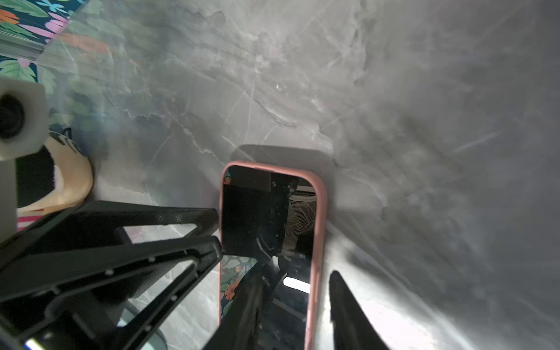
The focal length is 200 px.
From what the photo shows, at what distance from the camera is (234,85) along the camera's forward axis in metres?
0.138

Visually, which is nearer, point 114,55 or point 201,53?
point 201,53

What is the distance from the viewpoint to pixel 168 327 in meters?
0.206

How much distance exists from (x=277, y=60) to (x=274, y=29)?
0.058 ft

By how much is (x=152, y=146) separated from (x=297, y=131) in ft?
0.554

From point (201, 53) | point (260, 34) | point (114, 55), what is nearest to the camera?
point (260, 34)

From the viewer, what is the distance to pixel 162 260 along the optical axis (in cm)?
10.0

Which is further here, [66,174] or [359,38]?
[66,174]

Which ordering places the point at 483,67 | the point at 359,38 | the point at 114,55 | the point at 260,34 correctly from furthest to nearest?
the point at 114,55
the point at 260,34
the point at 359,38
the point at 483,67

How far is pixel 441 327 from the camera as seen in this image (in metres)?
0.086

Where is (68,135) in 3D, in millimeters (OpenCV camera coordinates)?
(-371, -53, 324)

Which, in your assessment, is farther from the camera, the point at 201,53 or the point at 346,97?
the point at 201,53

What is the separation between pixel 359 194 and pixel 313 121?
4.4cm

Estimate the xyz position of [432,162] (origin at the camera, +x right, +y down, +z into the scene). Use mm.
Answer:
(60, -2, 84)

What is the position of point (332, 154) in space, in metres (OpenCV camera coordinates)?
(0.022, -0.007, 0.105)

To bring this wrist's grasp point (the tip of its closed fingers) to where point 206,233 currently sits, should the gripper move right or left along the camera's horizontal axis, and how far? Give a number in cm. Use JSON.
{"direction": "left", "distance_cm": 6.1}

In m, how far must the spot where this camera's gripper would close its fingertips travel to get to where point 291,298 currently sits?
0.027

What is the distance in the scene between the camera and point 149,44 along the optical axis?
19.1 centimetres

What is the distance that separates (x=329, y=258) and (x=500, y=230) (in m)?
0.073

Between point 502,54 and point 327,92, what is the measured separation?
2.64 inches

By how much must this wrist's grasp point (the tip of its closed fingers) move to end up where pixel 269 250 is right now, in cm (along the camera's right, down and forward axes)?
(-1.3, -0.4, 2.4)

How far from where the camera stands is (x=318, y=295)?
0.078 meters

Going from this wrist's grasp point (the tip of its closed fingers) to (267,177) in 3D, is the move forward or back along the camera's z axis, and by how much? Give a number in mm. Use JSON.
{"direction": "forward", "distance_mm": 21}

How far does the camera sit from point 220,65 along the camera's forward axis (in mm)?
143

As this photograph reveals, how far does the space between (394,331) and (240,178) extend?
111 mm

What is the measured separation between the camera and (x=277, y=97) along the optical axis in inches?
4.75

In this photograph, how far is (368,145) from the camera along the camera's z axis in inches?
3.79
